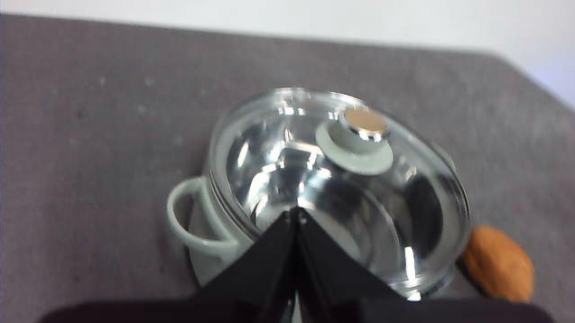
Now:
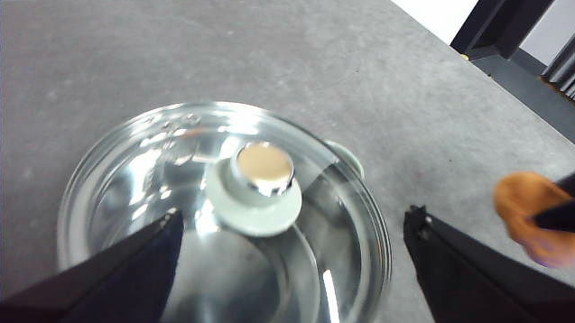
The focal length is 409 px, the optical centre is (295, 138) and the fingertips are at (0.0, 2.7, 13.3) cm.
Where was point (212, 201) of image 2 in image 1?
[321, 147]
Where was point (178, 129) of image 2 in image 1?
[298, 107]
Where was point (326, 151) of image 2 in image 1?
[417, 140]
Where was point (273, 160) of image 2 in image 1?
[372, 120]
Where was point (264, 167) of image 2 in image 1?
[365, 122]
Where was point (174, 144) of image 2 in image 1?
[294, 121]
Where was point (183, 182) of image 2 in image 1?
[296, 160]
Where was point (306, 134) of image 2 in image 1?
[401, 126]
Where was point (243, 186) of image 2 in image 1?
[347, 131]
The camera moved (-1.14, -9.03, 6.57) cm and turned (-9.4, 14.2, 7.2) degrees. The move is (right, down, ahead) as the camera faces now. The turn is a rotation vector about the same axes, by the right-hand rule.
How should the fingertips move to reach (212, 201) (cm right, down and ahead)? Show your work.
Match in image 1: (321, 147)
Lens distortion: small
Corrected for the turn = (321, 147) rotated by (9.4, -14.2, -7.2) degrees = (215, 82)
Disparity in y = 82 - 201 = -119 px
Pixels from centre = 82 - 138 = -56 px
Depth = (focal length * move down - pixels from centre * move ahead) / disparity = (409 * (-9.03) - (-56) * 6.57) / (-119) = (-3693.27 - (-367.92)) / (-119) = -3325.35 / (-119) = 27.9 cm
Right of the camera = (x - centre x) * depth / focal length = (212 - 295) * 27.9 / 409 = -5.7 cm
Down from the camera = (y - centre y) * depth / focal length = (201 - 138) * 27.9 / 409 = 4.3 cm
From the fingertips = (right, down, depth) - fingertips = (-5.7, 4.3, 27.9) - (0.0, 2.7, 13.3) = (-5.7, 1.6, 14.6) cm
Would closing now pinch that exact spot? no
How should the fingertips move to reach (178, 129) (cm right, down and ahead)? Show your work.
Match in image 1: (298, 107)
Lens distortion: small
Corrected for the turn = (298, 107) rotated by (9.4, -14.2, -7.2) degrees = (185, 42)
Disparity in y = 42 - 129 = -87 px
Pixels from centre = 42 - 138 = -96 px
Depth = (focal length * move down - pixels from centre * move ahead) / disparity = (409 * (-9.03) - (-96) * 6.57) / (-87) = (-3693.27 - (-630.72)) / (-87) = -3062.55 / (-87) = 35.2 cm
Right of the camera = (x - centre x) * depth / focal length = (178 - 295) * 35.2 / 409 = -10.1 cm
Down from the camera = (y - centre y) * depth / focal length = (129 - 138) * 35.2 / 409 = -0.8 cm
From the fingertips = (right, down, depth) - fingertips = (-10.1, -0.8, 35.2) - (0.0, 2.7, 13.3) = (-10.1, -3.5, 21.9) cm
Would closing now pinch that exact spot? no
